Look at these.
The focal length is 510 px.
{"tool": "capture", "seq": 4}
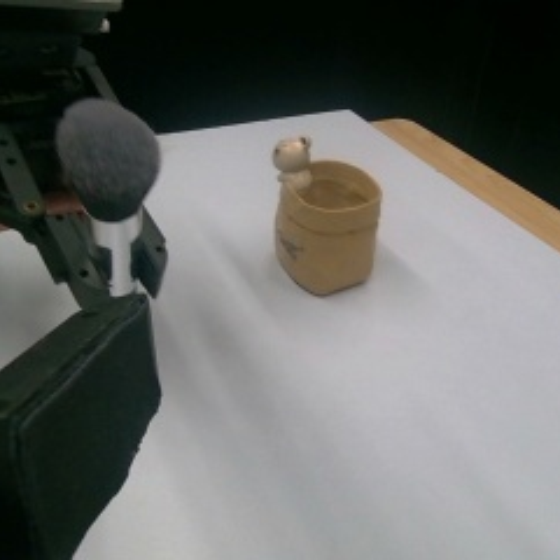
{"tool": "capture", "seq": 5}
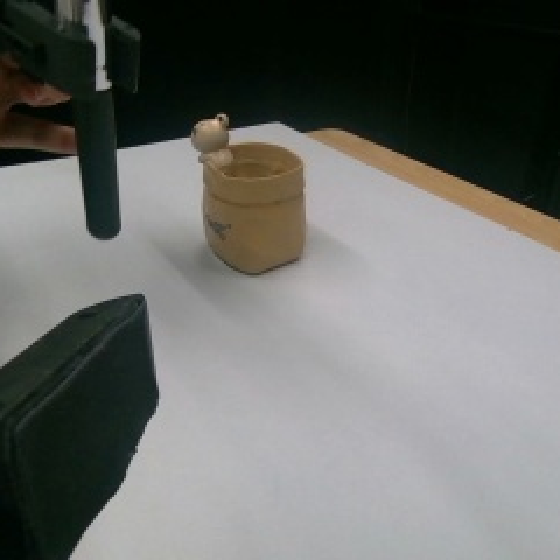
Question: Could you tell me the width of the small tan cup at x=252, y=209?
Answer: approximately 74 mm

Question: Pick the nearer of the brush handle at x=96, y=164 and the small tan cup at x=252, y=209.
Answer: the brush handle

